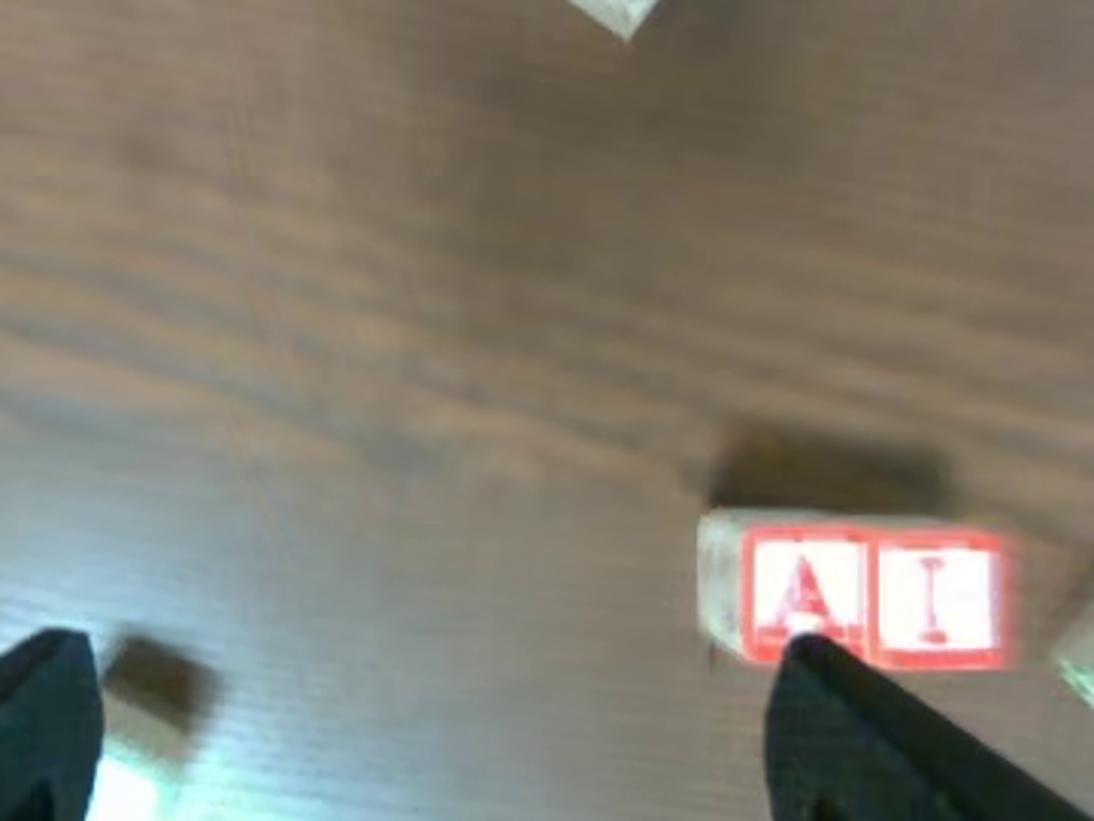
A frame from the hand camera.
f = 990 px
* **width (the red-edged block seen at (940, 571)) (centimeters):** 3.2
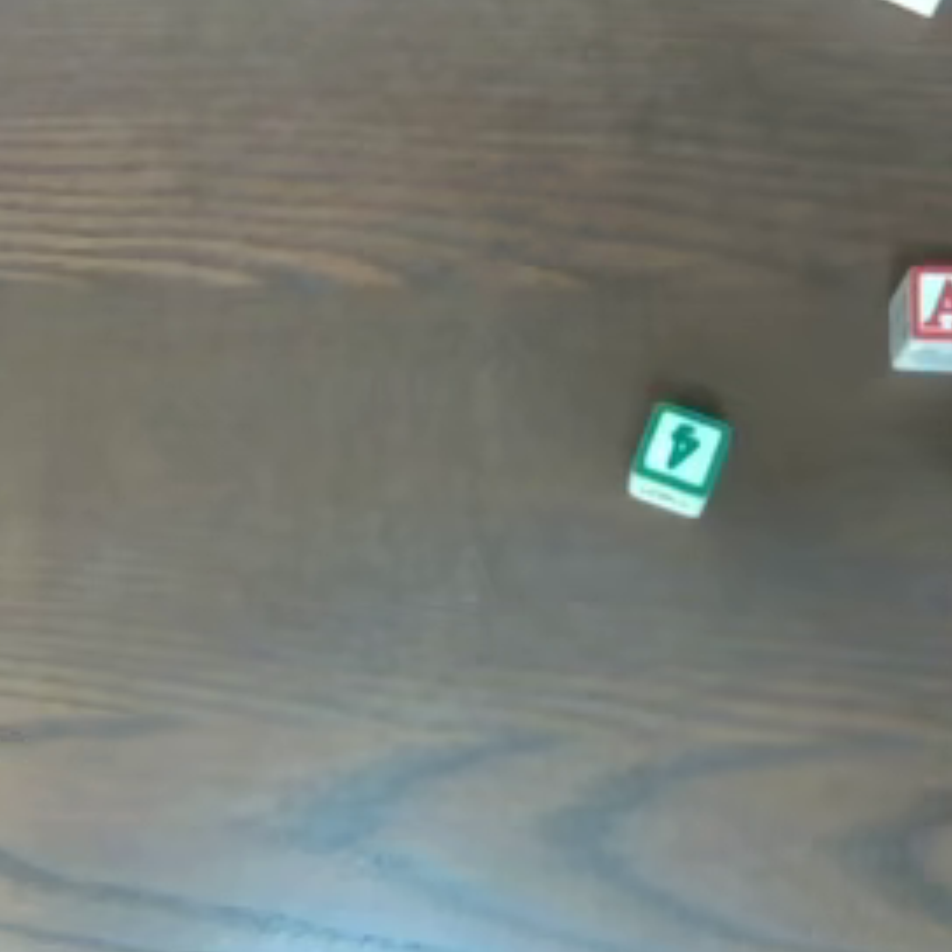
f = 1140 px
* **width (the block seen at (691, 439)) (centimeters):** 3.1
